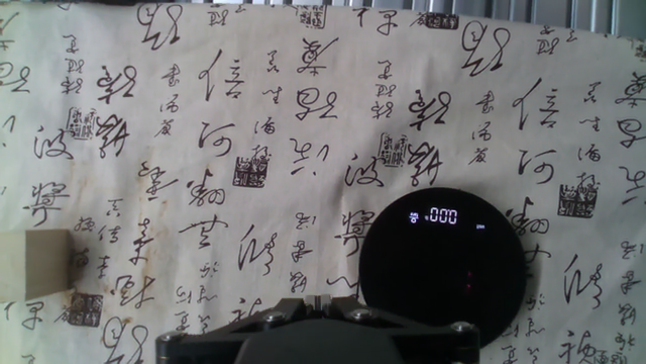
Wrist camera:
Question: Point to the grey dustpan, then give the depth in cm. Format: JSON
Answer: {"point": null, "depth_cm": null}

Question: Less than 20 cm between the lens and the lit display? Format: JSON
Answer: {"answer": false}

